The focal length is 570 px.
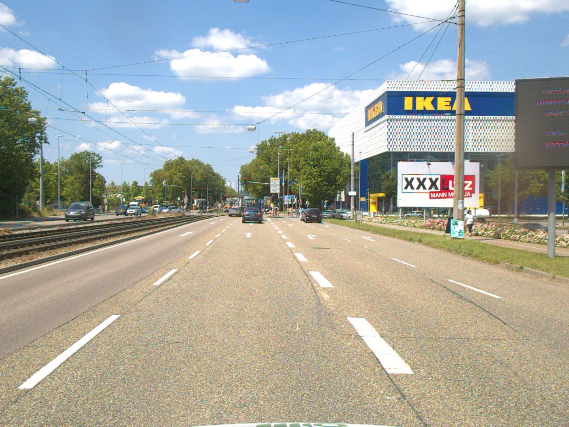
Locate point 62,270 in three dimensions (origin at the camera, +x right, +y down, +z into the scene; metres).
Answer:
(-5.14, 1.25, 13.15)

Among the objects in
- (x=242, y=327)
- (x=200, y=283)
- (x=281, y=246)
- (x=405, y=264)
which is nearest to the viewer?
(x=242, y=327)

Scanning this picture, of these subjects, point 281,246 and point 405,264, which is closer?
point 405,264

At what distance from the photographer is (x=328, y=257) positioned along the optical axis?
18492 millimetres

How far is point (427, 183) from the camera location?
186ft

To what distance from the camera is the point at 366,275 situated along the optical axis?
13514 mm

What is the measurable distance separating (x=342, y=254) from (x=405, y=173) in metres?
39.0

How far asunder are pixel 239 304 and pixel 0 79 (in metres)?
58.3

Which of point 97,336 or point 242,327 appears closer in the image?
point 97,336

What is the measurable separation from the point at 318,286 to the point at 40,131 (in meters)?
55.9

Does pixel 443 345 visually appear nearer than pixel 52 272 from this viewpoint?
Yes

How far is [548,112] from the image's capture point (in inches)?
706

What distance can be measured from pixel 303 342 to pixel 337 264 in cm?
946

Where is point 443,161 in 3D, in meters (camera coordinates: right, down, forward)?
(15.65, -4.90, 56.81)

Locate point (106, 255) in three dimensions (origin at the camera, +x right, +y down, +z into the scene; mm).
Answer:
(-5429, 1216, 17420)

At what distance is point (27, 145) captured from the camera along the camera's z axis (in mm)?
61597

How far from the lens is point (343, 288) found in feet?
36.1

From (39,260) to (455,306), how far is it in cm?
1029

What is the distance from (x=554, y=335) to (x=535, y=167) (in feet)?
39.3

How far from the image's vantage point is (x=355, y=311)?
8593 mm

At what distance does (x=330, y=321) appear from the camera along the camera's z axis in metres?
7.76

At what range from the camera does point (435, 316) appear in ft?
27.6

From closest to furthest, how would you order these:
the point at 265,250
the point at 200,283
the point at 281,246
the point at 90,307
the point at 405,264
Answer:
the point at 90,307
the point at 200,283
the point at 405,264
the point at 265,250
the point at 281,246
